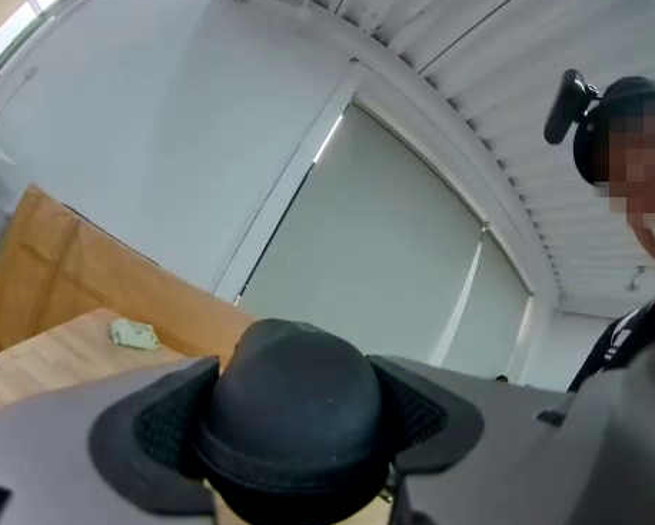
- Please compare the surface at [471, 265] and the surface at [381, 72] and say which is nearer to the camera.
A. the surface at [471, 265]
B. the surface at [381, 72]
- B. the surface at [381, 72]
- Please compare the surface at [412, 354] and the surface at [193, 189] and say which is nearer to the camera.
A. the surface at [412, 354]
B. the surface at [193, 189]
- B. the surface at [193, 189]
- Please compare the surface at [306, 165] and the surface at [326, 279] and say which is nearer to the camera.
A. the surface at [306, 165]
B. the surface at [326, 279]
- A. the surface at [306, 165]
